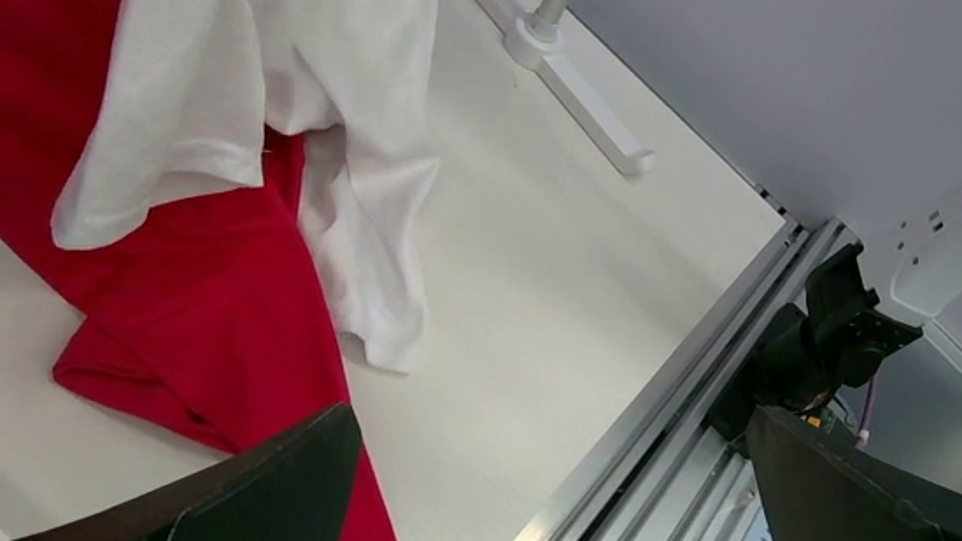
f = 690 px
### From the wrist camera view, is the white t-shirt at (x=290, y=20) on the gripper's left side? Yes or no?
yes

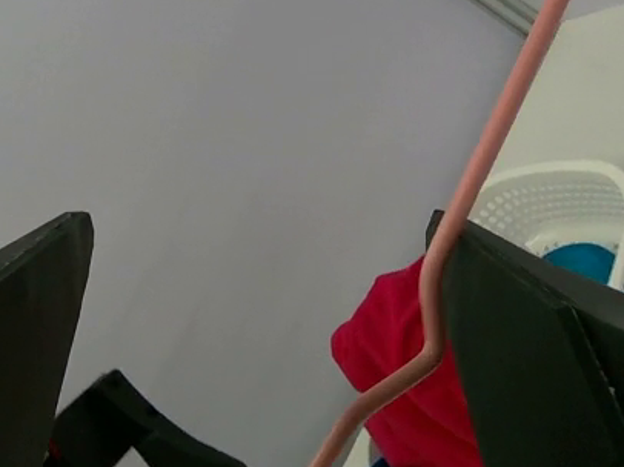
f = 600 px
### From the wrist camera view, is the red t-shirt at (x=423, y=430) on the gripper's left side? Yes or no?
no

